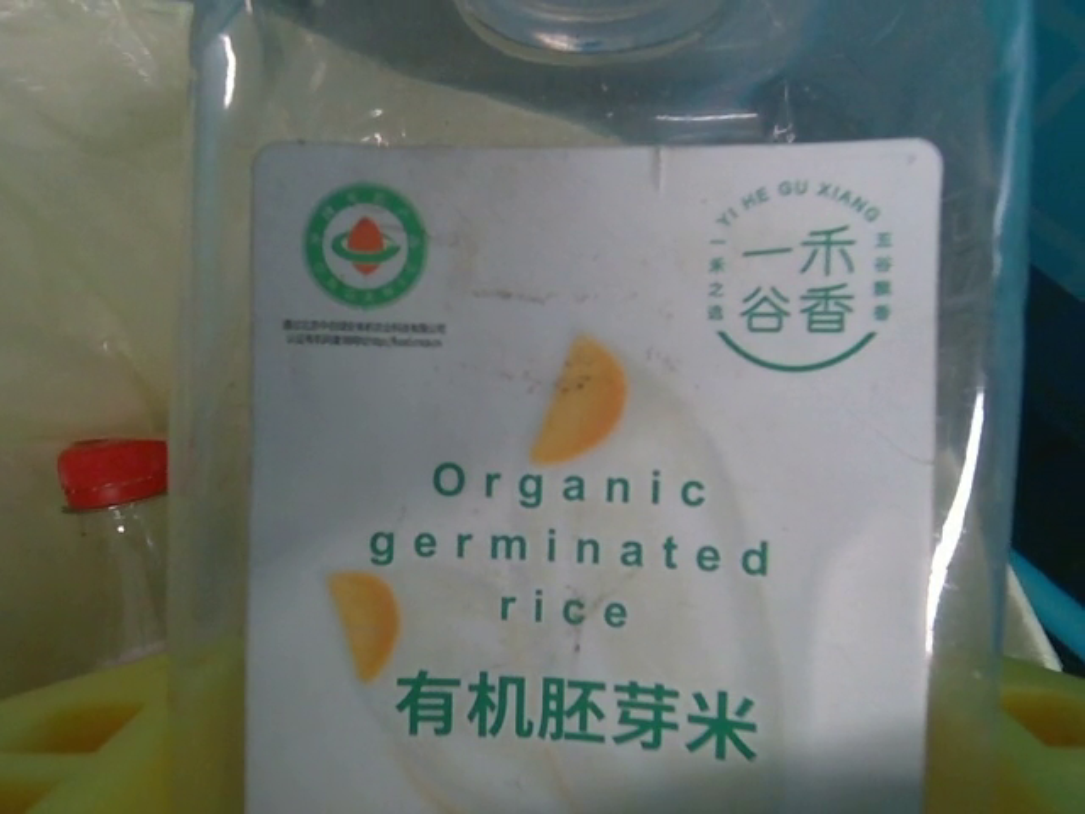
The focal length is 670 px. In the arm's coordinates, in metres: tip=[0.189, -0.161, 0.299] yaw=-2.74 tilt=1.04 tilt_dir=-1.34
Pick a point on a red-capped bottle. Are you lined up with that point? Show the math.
Red-capped bottle: at (111, 509)
Going straight down, the gripper lands at: (554, 660)
Gap right in the image: about -0.102 m
Gap up in the image: about 0.059 m
Image right, in the arm's axes = (cos(yaw), sin(yaw)) = (cos(-2.74), sin(-2.74)) = (-0.920, -0.391)
Image up, in the arm's axes = (-sin(yaw), cos(yaw)) = (0.391, -0.920)
Move = gap right * image right + gap up * image up = -0.102 * (-0.920, -0.391) + 0.059 * (0.391, -0.920) = (0.117, -0.014) m
New position = tip + move = (0.189, -0.161) + (0.117, -0.014) = (0.306, -0.175) m
Length of the move = sqrt(0.117^2 + (-0.014)^2) = 0.118 m
Lined up (within 0.02 m)? 0.118 >= 0.02, so no
